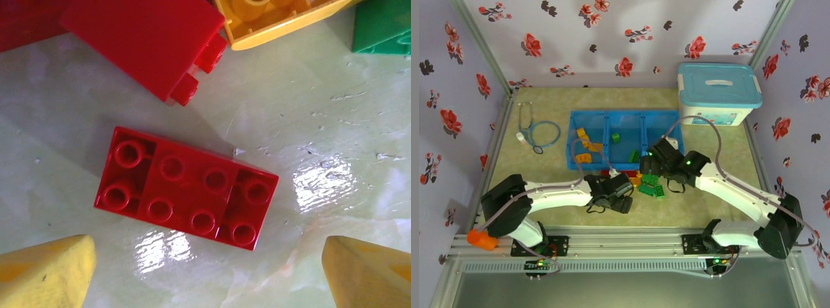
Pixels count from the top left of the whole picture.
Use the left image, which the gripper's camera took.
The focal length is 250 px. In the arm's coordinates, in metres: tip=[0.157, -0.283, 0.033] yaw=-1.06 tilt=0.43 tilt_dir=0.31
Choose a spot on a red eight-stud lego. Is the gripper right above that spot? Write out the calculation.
Red eight-stud lego: pixel (186, 187)
Where the gripper would land: (208, 232)
Offset right in the picture ≈ -0.009 m
Offset up in the picture ≈ 0.017 m
Picture right, in the arm's axes = (cos(yaw), sin(yaw)) = (cos(-1.06), sin(-1.06)) = (0.489, -0.872)
Picture up, in the arm's axes = (-sin(yaw), cos(yaw)) = (0.872, 0.489)
Move = offset right · picture right + offset up · picture up = -0.009 · (0.489, -0.872) + 0.017 · (0.872, 0.489) = (0.010, 0.016) m
Target = tip + move = (0.157, -0.283) + (0.010, 0.016) = (0.167, -0.267) m
Length of the move = √(0.010² + 0.016²) = 0.019 m
Lined up (within 0.02 m)? 0.019 < 0.02, so yes
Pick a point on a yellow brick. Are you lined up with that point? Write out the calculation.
Yellow brick: pixel (276, 19)
Where the gripper would land: (208, 232)
Offset right in the picture ≈ 0.023 m
Offset up in the picture ≈ 0.078 m
Picture right, in the arm's axes = (cos(yaw), sin(yaw)) = (cos(-1.06), sin(-1.06)) = (0.489, -0.872)
Picture up, in the arm's axes = (-sin(yaw), cos(yaw)) = (0.872, 0.489)
Move = offset right · picture right + offset up · picture up = 0.023 · (0.489, -0.872) + 0.078 · (0.872, 0.489) = (0.079, 0.018) m
Target = tip + move = (0.157, -0.283) + (0.079, 0.018) = (0.236, -0.265) m
Length of the move = √(0.079² + 0.018²) = 0.081 m
Lined up (within 0.02 m)? 0.081 ≥ 0.02, so no
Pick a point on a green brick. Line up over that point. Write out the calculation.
Green brick: pixel (382, 32)
Where the gripper would land: (208, 232)
Offset right in the picture ≈ 0.064 m
Offset up in the picture ≈ 0.075 m
Picture right, in the arm's axes = (cos(yaw), sin(yaw)) = (cos(-1.06), sin(-1.06)) = (0.489, -0.872)
Picture up, in the arm's axes = (-sin(yaw), cos(yaw)) = (0.872, 0.489)
Move = offset right · picture right + offset up · picture up = 0.064 · (0.489, -0.872) + 0.075 · (0.872, 0.489) = (0.097, -0.019) m
Target = tip + move = (0.157, -0.283) + (0.097, -0.019) = (0.254, -0.302) m
Length of the move = √(0.097² + (-0.019)²) = 0.099 m
Already lined up (within 0.02 m)? 0.099 ≥ 0.02, so no
